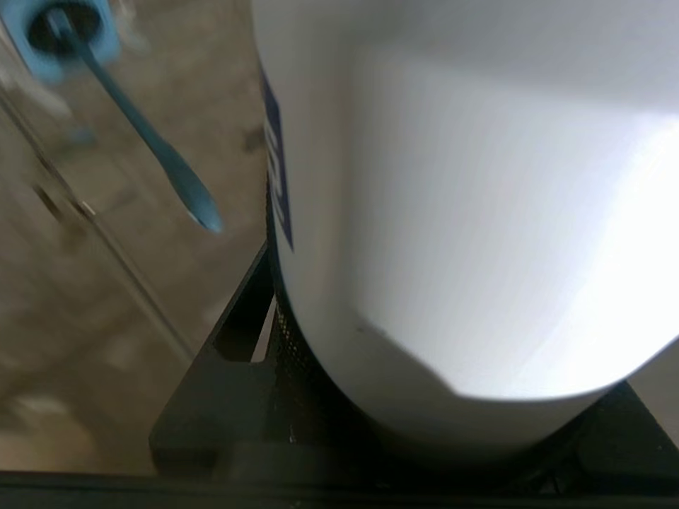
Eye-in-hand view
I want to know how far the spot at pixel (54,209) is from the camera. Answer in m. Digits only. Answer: 0.384
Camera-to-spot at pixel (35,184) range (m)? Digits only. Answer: 0.387
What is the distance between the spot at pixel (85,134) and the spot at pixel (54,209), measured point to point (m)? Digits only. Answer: 0.072
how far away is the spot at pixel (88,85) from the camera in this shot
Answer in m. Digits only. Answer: 0.408
